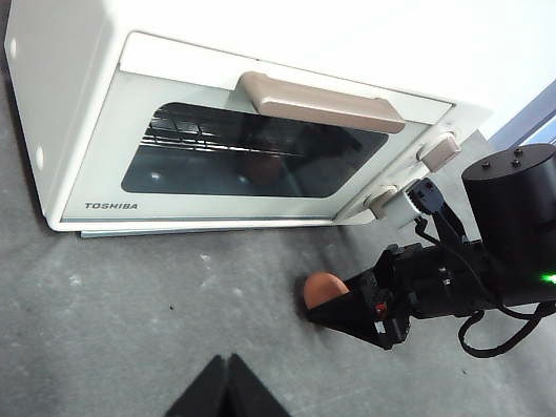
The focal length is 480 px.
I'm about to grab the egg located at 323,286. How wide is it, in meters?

That'd be about 0.038 meters.

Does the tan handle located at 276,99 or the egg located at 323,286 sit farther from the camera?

The egg is further.

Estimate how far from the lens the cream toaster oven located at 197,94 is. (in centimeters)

The depth is 28.6 centimeters.

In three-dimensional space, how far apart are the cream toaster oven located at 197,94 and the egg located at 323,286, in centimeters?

They're about 24.1 centimeters apart.

